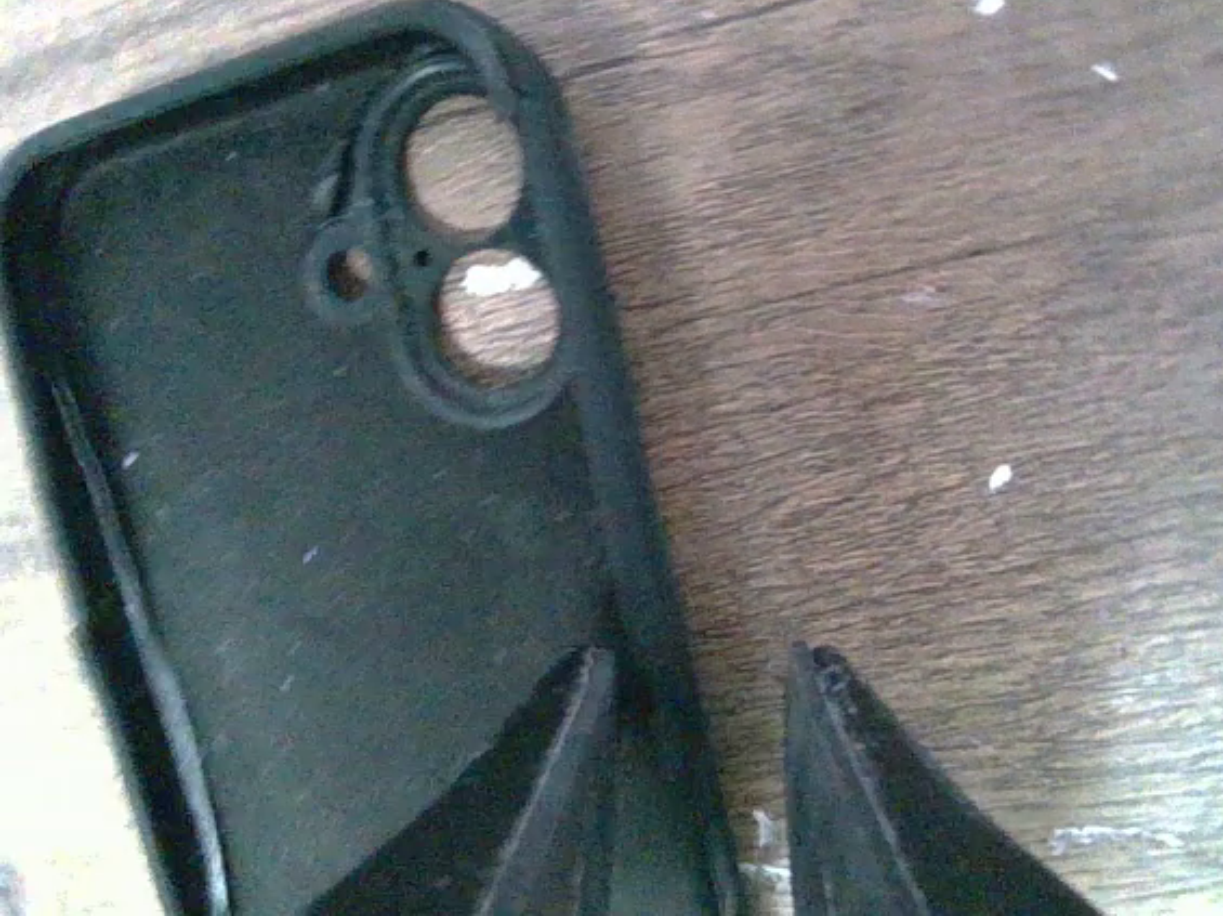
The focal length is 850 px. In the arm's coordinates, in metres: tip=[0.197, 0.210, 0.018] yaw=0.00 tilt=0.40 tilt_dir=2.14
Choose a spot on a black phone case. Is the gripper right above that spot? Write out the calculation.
Black phone case: pixel (334, 546)
Going straight down, the gripper lands at: (710, 684)
Error right in the image ≈ -0.048 m
Error up in the image ≈ 0.014 m
Image right, in the arm's axes = (cos(yaw), sin(yaw)) = (cos(0.00), sin(0.00)) = (1.000, 0.000)
Image up, in the arm's axes = (-sin(yaw), cos(yaw)) = (0.000, 1.000)
Move = error right · image right + error up · image up = -0.048 · (1.000, 0.000) + 0.014 · (0.000, 1.000) = (-0.048, 0.014) m
New position = tip + move = (0.197, 0.210) + (-0.048, 0.014) = (0.149, 0.224) m
Distance to move = √((-0.048)² + 0.014²) = 0.050 m
Lined up (within 0.02 m)? 0.050 ≥ 0.02, so no
